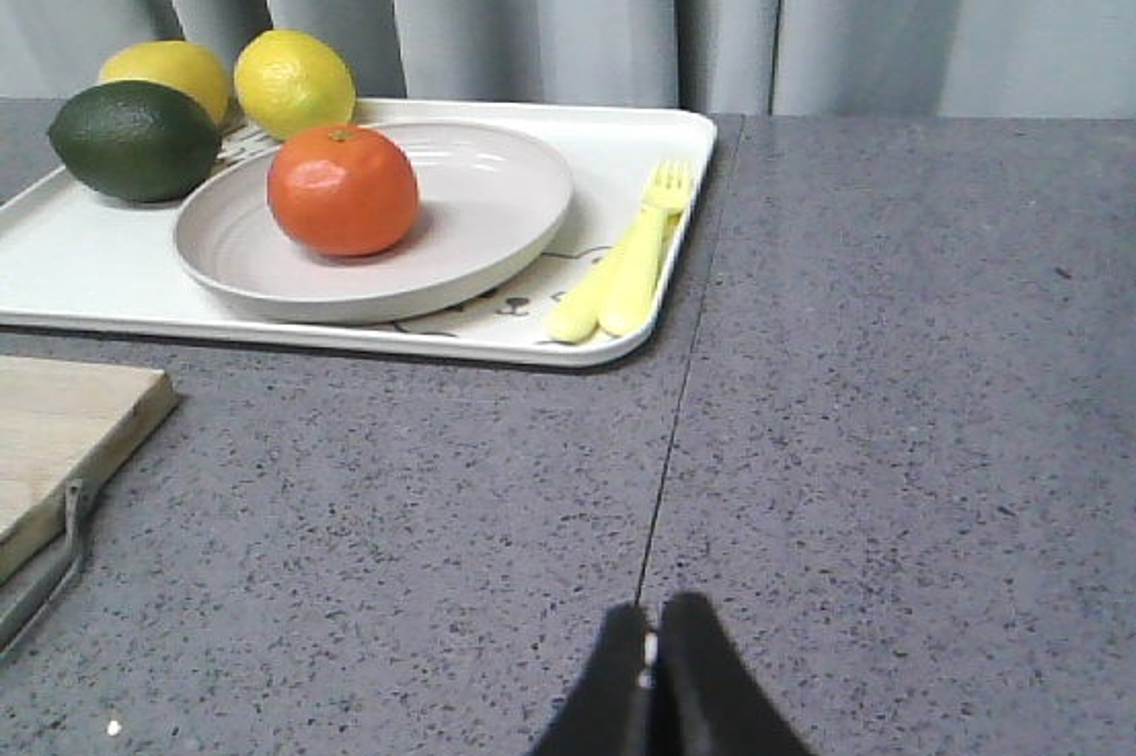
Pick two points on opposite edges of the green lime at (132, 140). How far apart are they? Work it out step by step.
Real size ≈ 6.5 cm
Edges: (114, 197), (152, 83)
Size in the image = √((152 − 114)² + (197 − 83)²) = 120 px
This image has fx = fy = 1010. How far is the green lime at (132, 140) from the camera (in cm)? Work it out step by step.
Distance from the camera = focal length × real size ÷ size in the image = 1010 × 6.5 ÷ 120 = 54.7 cm
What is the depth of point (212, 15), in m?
0.695
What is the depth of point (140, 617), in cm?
33.5
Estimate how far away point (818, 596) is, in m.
0.331
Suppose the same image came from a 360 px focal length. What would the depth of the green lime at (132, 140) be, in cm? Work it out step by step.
Distance from the camera = focal length × real size ÷ size in the image = 360 × 6.5 ÷ 120 = 19.5 cm
